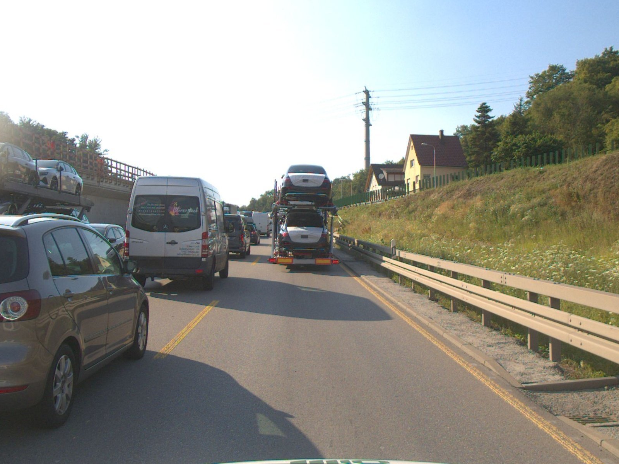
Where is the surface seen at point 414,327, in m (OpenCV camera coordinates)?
(1.70, 1.47, 10.06)

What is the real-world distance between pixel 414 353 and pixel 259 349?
6.53 feet

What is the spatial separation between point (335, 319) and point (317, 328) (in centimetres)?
105

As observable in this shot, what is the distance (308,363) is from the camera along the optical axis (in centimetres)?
726

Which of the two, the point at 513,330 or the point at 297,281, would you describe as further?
the point at 297,281

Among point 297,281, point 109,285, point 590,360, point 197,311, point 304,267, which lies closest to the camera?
point 109,285

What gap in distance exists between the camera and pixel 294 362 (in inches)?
288

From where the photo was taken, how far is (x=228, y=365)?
6963 millimetres

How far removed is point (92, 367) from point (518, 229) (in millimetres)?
31716

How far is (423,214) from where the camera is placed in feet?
174

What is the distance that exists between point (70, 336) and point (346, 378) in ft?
9.50

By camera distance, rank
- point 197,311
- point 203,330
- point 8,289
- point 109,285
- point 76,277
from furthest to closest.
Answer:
point 197,311 > point 203,330 > point 109,285 > point 76,277 > point 8,289

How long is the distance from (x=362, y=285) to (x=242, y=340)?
8835mm

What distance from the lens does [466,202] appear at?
149 ft

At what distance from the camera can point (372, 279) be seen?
18481 mm

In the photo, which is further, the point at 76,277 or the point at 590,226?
the point at 590,226

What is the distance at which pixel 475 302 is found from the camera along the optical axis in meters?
9.84

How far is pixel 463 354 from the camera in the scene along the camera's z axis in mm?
7964

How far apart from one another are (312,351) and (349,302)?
5431 millimetres

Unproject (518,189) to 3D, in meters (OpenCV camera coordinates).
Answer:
(14.24, -2.77, 42.46)

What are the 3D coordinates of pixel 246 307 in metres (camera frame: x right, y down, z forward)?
(-1.24, 1.41, 12.24)

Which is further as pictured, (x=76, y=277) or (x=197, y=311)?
(x=197, y=311)

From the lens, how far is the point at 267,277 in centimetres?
1954
